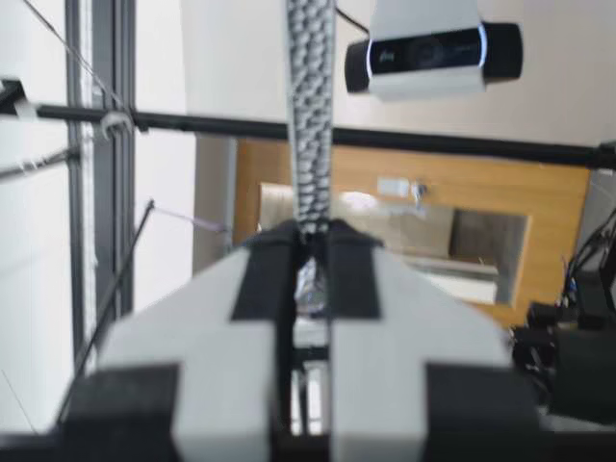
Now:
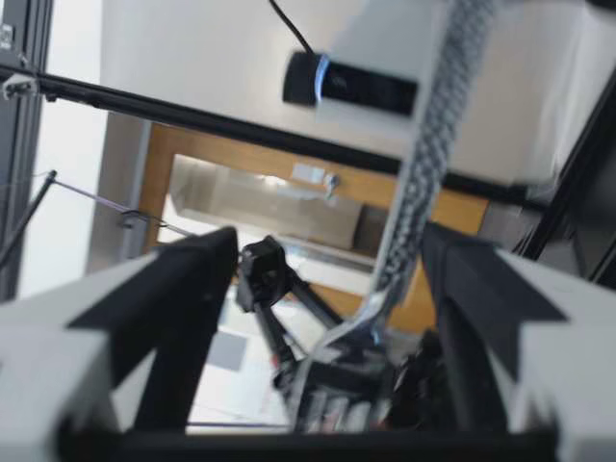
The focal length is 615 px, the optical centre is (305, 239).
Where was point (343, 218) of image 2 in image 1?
[435, 227]
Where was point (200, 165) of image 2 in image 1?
[286, 196]
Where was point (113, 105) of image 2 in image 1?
[199, 128]
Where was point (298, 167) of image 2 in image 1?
[383, 183]
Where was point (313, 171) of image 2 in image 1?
[398, 184]
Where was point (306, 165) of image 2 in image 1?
[390, 178]
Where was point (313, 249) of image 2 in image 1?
[408, 262]
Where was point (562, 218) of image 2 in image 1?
out of view
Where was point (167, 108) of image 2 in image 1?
[249, 123]
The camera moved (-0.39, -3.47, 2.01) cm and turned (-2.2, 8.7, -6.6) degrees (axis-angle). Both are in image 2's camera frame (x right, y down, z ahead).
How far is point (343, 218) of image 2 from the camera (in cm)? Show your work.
Same point in image 1: (435, 227)
Lens distortion: small
Corrected for the turn = (435, 227) rotated by (2.2, -8.7, 6.6) degrees = (342, 213)
Parallax in y = 213 - 218 = -5 px, too small to triangulate
Depth by eye ≈ 434.4 cm
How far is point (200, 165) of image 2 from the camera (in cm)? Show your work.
Same point in image 1: (286, 196)
Lens distortion: small
Corrected for the turn = (286, 196) rotated by (2.2, -8.7, 6.6) degrees = (198, 164)
Parallax in x = 198 - 200 = -2 px, too small to triangulate
Depth by eye ≈ 429.8 cm
